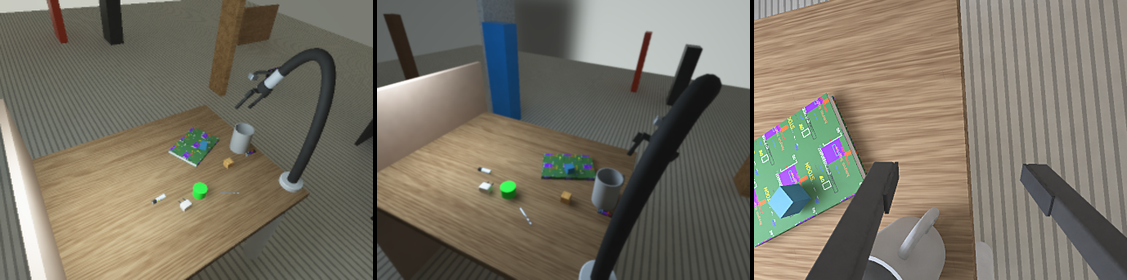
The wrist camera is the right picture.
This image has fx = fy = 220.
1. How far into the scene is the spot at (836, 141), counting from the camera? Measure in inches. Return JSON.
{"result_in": 11.2}
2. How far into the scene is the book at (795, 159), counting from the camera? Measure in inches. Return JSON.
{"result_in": 11.6}
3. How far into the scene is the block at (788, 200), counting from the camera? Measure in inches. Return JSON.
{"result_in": 10.2}
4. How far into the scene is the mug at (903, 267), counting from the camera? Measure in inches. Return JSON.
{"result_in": 6.6}
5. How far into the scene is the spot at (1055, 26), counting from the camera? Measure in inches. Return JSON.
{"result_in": 33.2}
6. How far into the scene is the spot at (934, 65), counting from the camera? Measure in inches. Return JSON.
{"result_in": 10.9}
